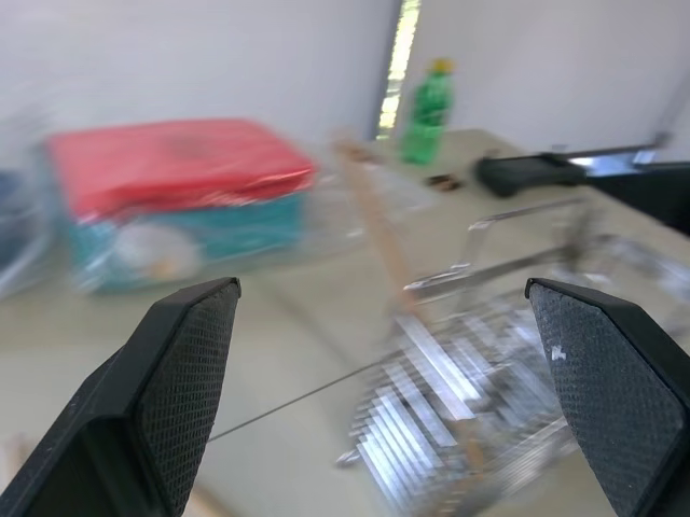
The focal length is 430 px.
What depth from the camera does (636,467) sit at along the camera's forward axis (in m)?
0.066

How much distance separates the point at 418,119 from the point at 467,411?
57.4cm

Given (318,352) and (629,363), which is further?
(318,352)

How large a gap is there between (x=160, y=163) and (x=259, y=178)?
0.093 metres

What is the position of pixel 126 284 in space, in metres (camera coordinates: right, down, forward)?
(-0.184, 0.021, 0.359)

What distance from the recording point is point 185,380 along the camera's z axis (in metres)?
0.072

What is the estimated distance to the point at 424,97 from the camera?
658 millimetres

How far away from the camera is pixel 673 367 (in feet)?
0.204

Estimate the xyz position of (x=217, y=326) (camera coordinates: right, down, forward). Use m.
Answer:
(-0.026, 0.014, 0.088)

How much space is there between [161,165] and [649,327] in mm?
407

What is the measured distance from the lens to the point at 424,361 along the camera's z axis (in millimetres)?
197

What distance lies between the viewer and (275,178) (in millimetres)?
421

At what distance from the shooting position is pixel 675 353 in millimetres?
65

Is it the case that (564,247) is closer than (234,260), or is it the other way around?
(564,247)

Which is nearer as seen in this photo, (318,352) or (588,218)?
(588,218)

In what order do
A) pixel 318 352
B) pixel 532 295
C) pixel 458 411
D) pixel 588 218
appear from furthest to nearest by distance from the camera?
pixel 318 352
pixel 588 218
pixel 458 411
pixel 532 295

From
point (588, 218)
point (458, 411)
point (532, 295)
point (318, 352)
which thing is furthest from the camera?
point (318, 352)

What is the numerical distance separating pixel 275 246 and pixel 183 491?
377 mm

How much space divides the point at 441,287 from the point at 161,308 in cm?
17.9

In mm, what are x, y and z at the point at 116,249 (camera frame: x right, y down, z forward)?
(-180, -9, 335)

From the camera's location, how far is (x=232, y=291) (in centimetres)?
9.9

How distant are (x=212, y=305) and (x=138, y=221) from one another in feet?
1.013

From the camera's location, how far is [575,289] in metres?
0.090
